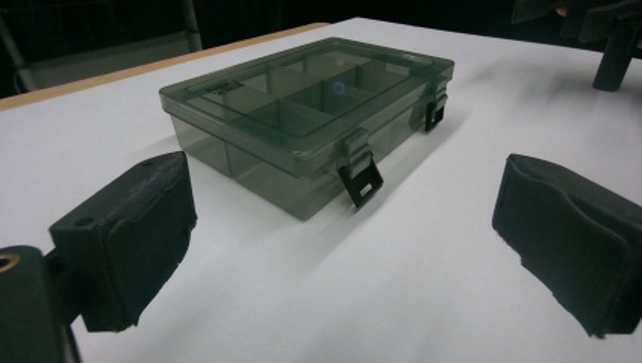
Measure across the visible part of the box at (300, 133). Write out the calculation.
True span ≈ 19.0 cm
Edge pixels: (205, 162), (445, 91)
Span in the image = √((445 - 205)² + (162 - 91)²) = 250 px
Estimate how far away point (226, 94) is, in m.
0.22
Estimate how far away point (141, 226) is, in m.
0.07
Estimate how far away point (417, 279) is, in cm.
15.5
